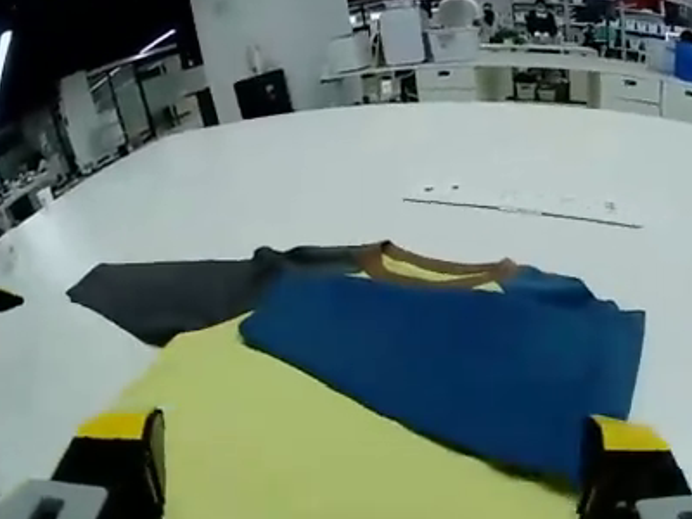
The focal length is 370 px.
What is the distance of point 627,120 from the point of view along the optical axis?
615 millimetres

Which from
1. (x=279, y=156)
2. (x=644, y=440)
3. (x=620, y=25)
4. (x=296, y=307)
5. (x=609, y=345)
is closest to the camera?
(x=644, y=440)

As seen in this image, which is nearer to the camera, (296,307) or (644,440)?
(644,440)

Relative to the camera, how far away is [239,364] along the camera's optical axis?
263 mm

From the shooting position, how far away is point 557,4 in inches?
156.31

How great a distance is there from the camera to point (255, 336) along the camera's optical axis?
0.28 meters

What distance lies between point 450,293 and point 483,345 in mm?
54

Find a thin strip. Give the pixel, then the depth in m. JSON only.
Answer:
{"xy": [580, 217], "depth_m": 0.341}

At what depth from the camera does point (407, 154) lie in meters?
0.59

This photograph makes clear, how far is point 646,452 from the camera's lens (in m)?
0.06

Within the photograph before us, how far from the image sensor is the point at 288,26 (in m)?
2.45

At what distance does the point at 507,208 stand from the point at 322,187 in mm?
274

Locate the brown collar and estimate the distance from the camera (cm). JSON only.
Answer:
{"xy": [433, 265], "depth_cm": 31.8}

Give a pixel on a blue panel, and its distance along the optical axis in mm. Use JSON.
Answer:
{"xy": [469, 360], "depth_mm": 220}

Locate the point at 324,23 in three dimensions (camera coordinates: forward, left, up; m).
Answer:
(2.683, 0.215, 2.042)

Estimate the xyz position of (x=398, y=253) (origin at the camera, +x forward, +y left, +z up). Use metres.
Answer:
(0.344, -0.050, 0.006)

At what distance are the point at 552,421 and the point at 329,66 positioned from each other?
9.128 feet

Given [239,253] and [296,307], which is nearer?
[296,307]

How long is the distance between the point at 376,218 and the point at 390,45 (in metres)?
2.20

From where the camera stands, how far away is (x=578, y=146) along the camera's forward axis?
51.5 cm
